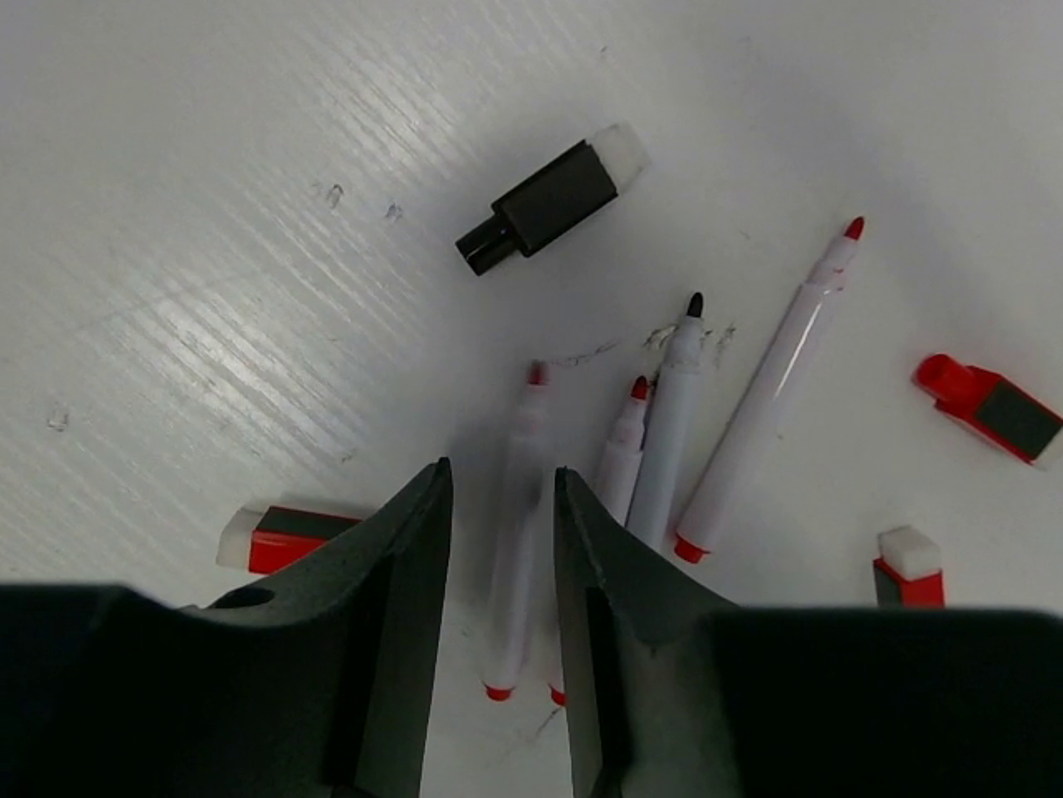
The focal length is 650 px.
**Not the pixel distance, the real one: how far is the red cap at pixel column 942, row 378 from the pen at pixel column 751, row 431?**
4.6 cm

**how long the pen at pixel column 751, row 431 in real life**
8.8 cm

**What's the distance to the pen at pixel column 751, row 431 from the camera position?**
15.7 cm

